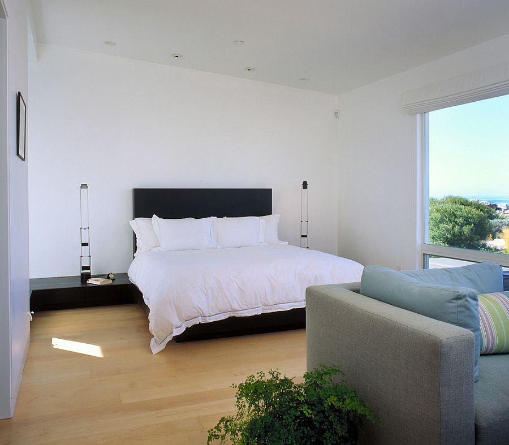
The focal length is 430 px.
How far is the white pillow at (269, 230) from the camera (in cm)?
539.8
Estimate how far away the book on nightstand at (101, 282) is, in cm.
465.2
